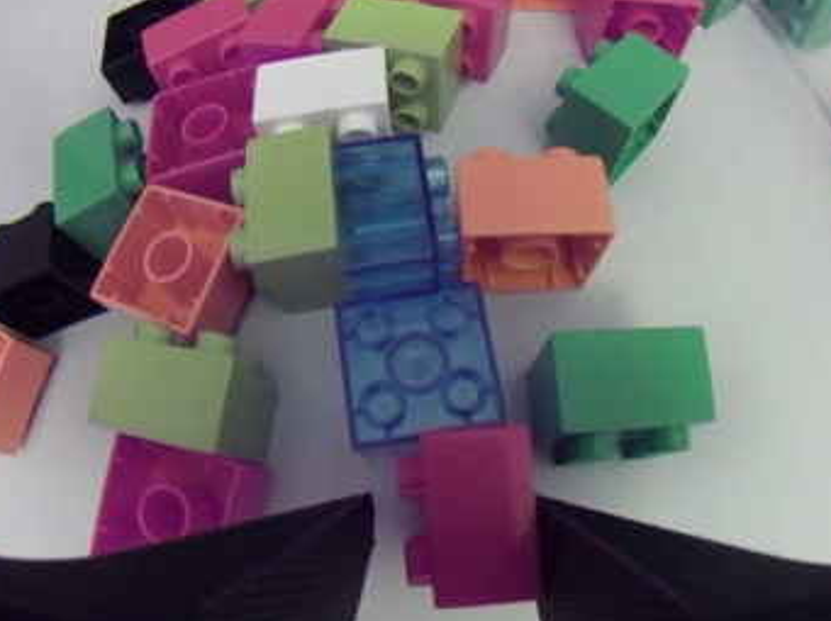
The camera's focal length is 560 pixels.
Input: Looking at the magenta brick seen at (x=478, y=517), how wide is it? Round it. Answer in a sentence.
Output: From the image, the width of the magenta brick seen at (x=478, y=517) is estimated at 2 centimeters.
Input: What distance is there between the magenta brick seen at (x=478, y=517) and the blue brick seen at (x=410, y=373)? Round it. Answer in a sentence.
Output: The distance from the magenta brick seen at (x=478, y=517) to the blue brick seen at (x=410, y=373) is 3 centimeters.
